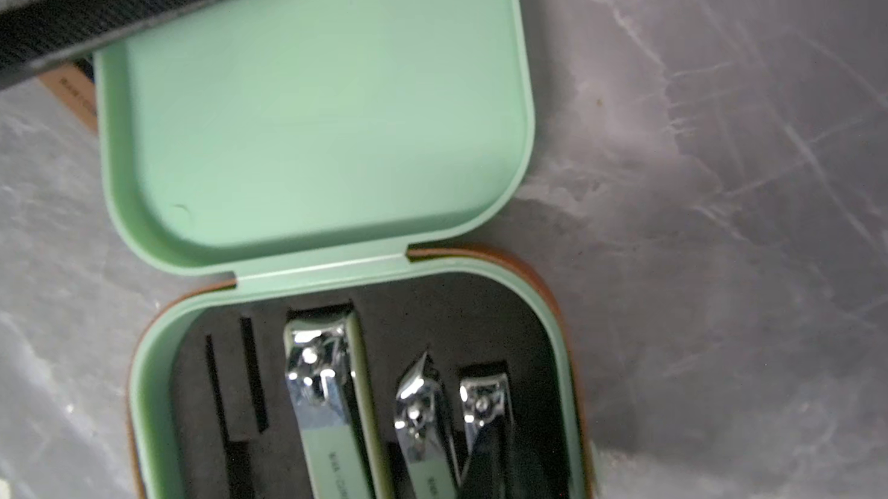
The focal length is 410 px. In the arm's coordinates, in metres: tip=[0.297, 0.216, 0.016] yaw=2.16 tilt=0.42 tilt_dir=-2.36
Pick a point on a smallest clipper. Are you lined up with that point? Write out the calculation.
Smallest clipper: at (482, 398)
Going straight down, the gripper lands at: (486, 430)
Error right in the image: about 0.000 m
Error up in the image: about 0.012 m
Image right, in the arm's axes = (cos(yaw), sin(yaw)) = (cos(2.16), sin(2.16)) = (-0.556, 0.831)
Image up, in the arm's axes = (-sin(yaw), cos(yaw)) = (-0.831, -0.556)
Move = error right * image right + error up * image up = 0.000 * (-0.556, 0.831) + 0.012 * (-0.831, -0.556) = (-0.010, -0.007) m
Goal = tip + move = (0.297, 0.216) + (-0.010, -0.007) = (0.287, 0.209) m
Distance to move = sqrt((-0.010)^2 + (-0.007)^2) = 0.012 m
Lined up (within 0.02 m)? 0.012 < 0.02, so yes
